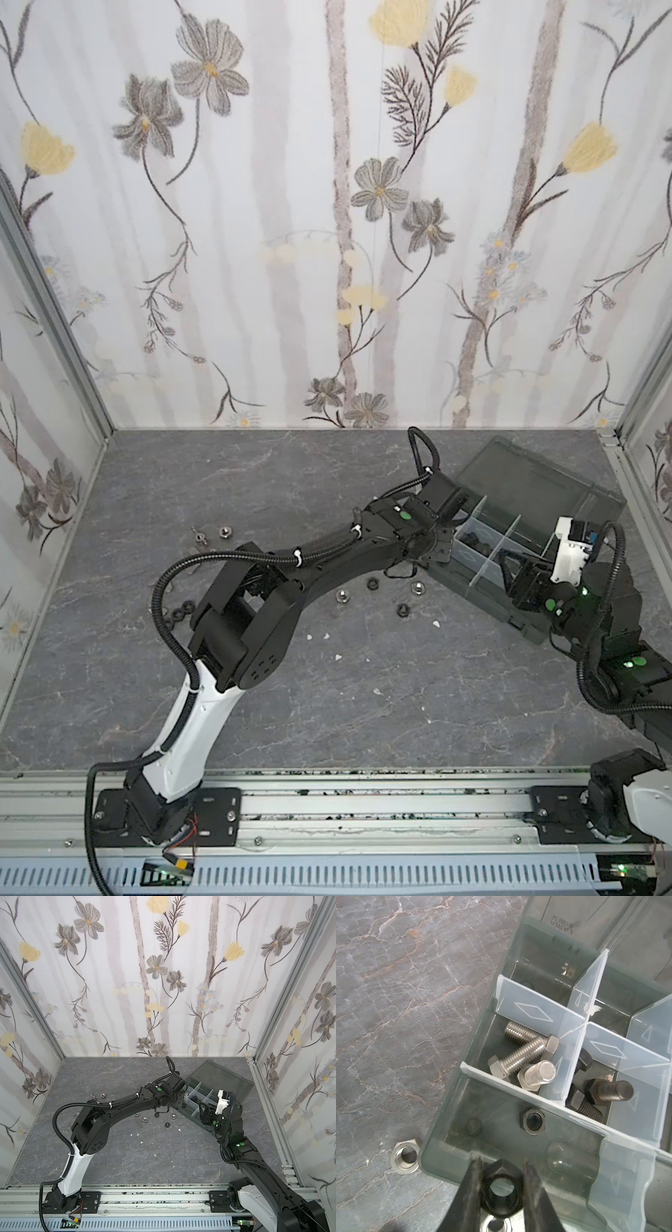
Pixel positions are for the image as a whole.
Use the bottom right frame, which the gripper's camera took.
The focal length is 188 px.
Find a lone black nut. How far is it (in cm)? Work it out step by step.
Location: (533, 1121)
Edge pixels: (523, 1114), (543, 1129)
Size in pixels = sqrt((543 - 523)**2 + (1129 - 1114)**2) = 25 px
Real size ~ 2.1 cm
Depth = focal length * real size / size in pixels = 188 * 2.1 / 25 = 15.8 cm
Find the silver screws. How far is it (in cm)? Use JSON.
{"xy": [527, 1059], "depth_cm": 15.8}
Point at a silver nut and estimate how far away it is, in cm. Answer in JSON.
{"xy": [405, 1157], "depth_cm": 15.7}
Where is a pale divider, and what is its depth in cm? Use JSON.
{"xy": [535, 1013], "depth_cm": 15.6}
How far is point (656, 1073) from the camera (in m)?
0.148
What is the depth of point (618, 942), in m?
0.226
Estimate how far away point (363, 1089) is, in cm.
16.3
